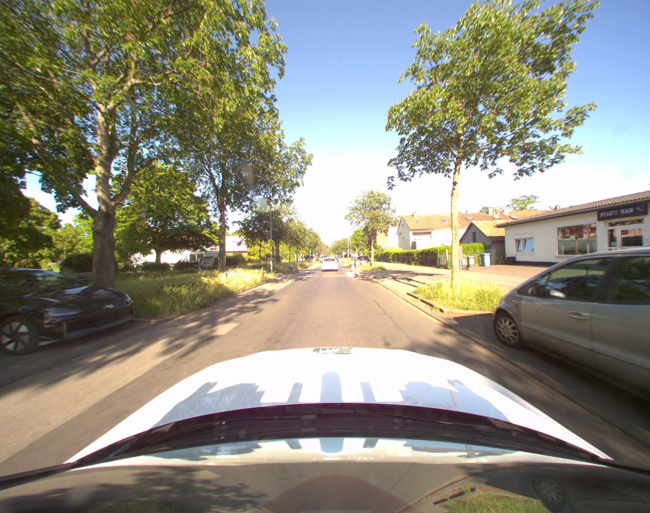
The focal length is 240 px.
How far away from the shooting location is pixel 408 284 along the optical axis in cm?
1239

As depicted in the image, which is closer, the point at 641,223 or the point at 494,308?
the point at 494,308

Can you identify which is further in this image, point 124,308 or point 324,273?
point 324,273

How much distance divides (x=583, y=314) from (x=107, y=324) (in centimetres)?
786

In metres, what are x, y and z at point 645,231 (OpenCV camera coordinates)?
(14.65, -1.08, 11.26)

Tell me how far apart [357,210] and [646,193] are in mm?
17564

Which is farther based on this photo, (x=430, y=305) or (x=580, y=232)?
(x=580, y=232)

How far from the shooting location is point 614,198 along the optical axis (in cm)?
1478

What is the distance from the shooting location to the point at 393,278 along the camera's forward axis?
51.5 ft

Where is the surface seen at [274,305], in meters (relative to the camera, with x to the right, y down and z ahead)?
(-1.75, 1.60, 7.75)

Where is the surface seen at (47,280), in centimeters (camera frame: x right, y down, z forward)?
(-611, 54, 527)

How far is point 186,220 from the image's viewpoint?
81.0 feet

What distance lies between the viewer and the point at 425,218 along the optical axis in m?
46.5

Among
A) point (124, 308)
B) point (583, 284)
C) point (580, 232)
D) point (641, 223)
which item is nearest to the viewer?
point (583, 284)

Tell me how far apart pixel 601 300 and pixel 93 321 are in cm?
803

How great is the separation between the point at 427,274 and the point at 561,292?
13097 millimetres

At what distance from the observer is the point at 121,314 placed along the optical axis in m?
5.37

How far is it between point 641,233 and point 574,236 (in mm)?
5538

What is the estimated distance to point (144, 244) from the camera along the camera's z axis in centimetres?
2078

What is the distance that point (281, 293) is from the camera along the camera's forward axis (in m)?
10.6

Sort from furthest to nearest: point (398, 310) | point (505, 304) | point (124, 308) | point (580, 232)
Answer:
point (580, 232)
point (398, 310)
point (124, 308)
point (505, 304)

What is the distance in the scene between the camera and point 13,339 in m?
4.35

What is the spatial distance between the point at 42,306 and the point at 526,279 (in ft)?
26.4
